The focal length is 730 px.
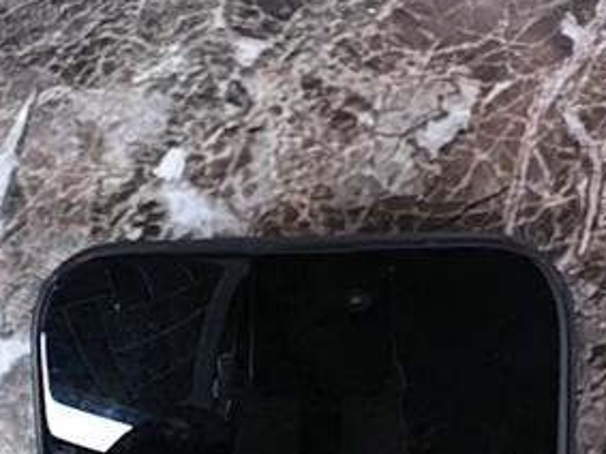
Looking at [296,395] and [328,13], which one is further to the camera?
[328,13]

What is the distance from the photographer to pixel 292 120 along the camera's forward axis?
0.414ft

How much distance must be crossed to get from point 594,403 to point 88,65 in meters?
0.108

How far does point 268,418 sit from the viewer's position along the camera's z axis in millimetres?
108

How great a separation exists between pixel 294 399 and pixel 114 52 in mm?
70

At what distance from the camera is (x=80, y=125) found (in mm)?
127

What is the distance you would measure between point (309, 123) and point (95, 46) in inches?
1.69

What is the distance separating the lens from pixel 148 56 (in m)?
0.129

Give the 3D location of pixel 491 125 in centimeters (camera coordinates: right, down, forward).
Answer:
(3.3, -1.8, 12.5)

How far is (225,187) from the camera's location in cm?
12.4

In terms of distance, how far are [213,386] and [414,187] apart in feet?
0.154

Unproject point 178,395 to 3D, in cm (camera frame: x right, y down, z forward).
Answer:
(-1.9, 2.6, 11.0)

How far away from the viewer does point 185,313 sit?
113 mm

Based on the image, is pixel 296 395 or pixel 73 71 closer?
pixel 296 395

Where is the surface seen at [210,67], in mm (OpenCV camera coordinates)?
(-16, -28, 128)

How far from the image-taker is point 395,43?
0.128 metres

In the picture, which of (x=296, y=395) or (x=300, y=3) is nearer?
(x=296, y=395)

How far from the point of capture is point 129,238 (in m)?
0.123

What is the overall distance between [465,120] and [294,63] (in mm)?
32

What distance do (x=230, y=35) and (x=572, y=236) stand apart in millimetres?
70

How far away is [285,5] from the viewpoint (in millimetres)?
130
